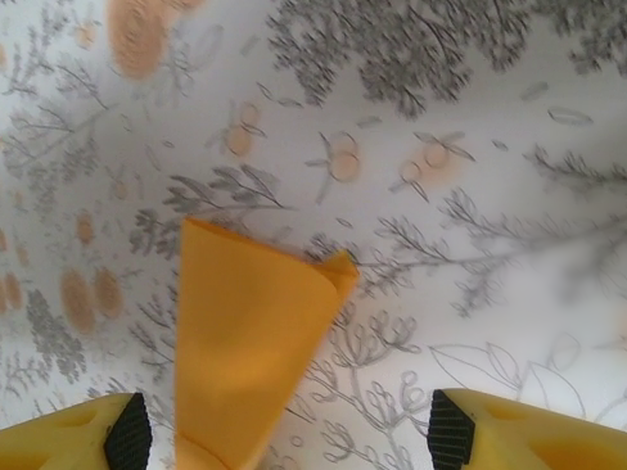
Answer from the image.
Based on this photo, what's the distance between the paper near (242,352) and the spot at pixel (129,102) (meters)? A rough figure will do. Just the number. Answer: 0.12
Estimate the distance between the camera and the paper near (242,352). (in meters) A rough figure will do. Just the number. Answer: 0.20
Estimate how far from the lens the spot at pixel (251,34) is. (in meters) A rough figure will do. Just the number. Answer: 0.17
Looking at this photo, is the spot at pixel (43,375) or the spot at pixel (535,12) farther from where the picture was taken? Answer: spot at pixel (43,375)
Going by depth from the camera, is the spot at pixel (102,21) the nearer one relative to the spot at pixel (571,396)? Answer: No.
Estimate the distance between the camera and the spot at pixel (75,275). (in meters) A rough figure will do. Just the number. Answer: 0.29
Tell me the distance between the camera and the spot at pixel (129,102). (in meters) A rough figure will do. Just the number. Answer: 0.22
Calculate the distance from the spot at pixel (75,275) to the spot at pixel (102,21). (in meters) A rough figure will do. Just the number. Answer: 0.15
